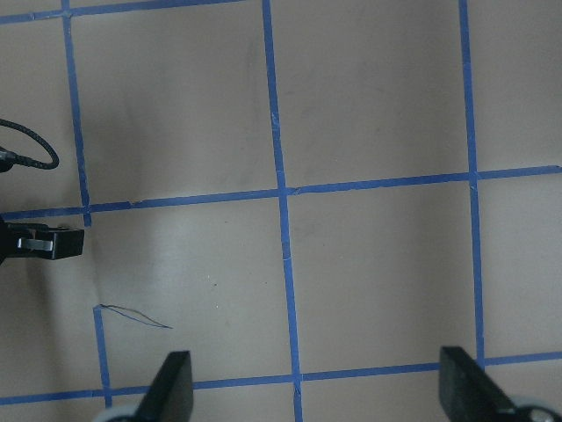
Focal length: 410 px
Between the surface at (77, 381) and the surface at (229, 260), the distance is 0.256 m.
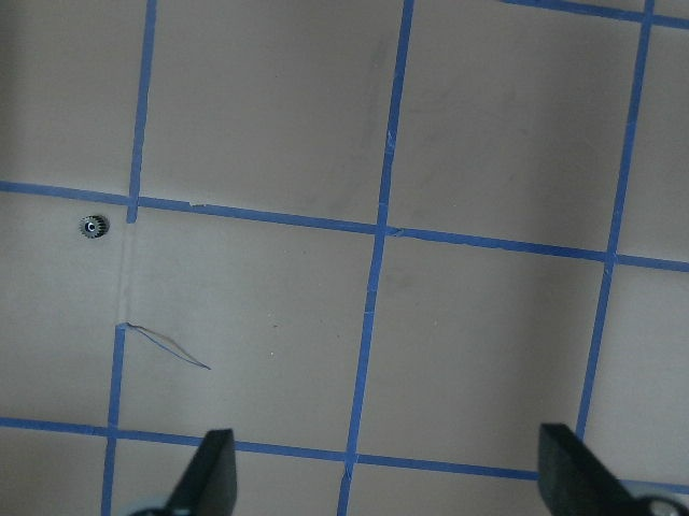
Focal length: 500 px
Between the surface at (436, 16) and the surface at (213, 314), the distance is 0.366 m.
